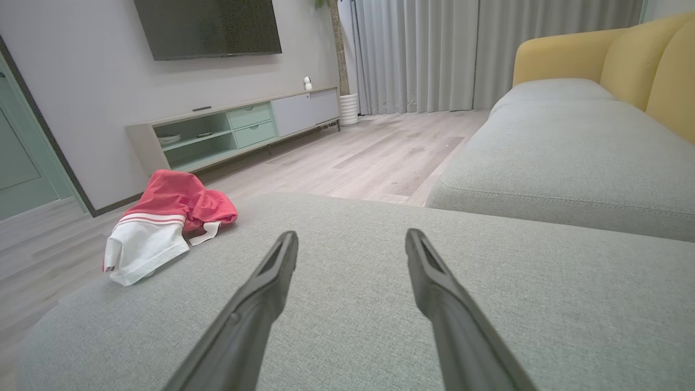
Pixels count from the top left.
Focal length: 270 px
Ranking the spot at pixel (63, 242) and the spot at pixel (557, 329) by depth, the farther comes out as the spot at pixel (63, 242).
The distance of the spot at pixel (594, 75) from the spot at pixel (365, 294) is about 2.79m.
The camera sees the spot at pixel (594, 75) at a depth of 1.96m.
